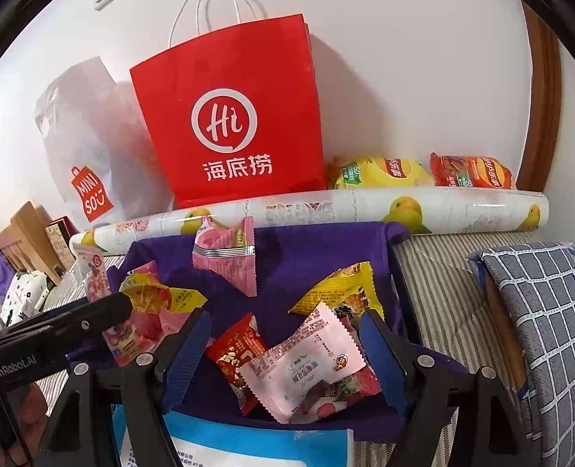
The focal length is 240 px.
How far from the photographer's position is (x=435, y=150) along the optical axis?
35.4 cm

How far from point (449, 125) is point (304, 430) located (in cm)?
46.6

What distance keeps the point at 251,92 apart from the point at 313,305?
23.1 centimetres

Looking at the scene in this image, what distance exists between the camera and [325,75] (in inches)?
11.97

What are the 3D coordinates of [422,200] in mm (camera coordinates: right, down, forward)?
(157, -41, 245)

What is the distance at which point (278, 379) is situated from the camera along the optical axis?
0.426 ft

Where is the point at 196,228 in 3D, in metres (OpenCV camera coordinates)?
(-0.112, -0.007, 0.281)

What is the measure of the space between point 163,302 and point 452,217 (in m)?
0.337

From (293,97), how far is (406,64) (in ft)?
0.711

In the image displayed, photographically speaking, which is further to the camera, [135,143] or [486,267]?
[135,143]

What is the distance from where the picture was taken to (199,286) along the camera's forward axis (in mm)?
257

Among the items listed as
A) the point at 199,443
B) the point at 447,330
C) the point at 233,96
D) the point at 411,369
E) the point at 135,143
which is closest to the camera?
the point at 411,369

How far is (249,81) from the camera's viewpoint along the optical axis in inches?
8.84

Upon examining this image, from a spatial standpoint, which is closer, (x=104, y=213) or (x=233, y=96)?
(x=233, y=96)

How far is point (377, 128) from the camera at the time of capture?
350 mm

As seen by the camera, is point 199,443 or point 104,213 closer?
point 199,443

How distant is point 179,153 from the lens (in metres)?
0.289

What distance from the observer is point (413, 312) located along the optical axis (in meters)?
0.163

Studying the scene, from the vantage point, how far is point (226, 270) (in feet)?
0.759

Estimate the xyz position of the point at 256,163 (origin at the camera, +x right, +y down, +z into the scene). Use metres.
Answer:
(-0.038, -0.088, 0.290)

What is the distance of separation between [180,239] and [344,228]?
0.205 m

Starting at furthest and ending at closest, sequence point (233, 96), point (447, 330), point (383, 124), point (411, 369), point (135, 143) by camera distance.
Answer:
1. point (383, 124)
2. point (135, 143)
3. point (233, 96)
4. point (447, 330)
5. point (411, 369)

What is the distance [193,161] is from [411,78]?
0.357m
